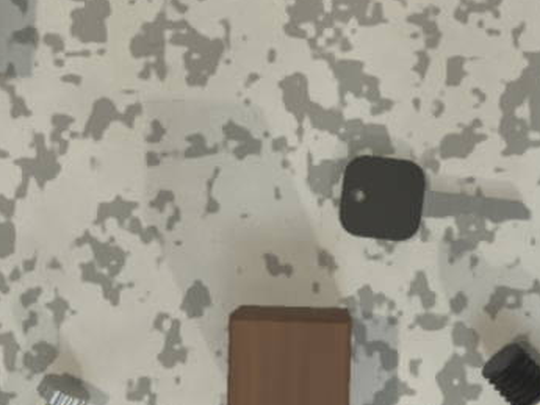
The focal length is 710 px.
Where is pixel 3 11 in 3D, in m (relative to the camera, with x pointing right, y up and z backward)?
(-0.078, 0.056, -0.217)

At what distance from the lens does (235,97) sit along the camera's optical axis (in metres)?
0.211

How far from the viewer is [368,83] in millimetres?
209

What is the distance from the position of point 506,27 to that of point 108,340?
14.9 cm

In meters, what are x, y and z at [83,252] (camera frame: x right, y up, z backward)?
(-0.055, -0.015, -0.212)

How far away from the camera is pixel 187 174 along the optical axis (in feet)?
0.693

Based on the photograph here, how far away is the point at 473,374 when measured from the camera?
0.202 metres

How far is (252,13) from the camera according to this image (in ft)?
0.697

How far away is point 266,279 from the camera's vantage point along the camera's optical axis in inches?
8.19

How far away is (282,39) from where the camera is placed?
211 millimetres

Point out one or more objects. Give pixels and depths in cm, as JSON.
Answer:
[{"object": "key", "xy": [407, 200], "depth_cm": 20.3}, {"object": "cube", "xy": [288, 372], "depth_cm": 17.5}]

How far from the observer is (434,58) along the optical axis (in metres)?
0.208
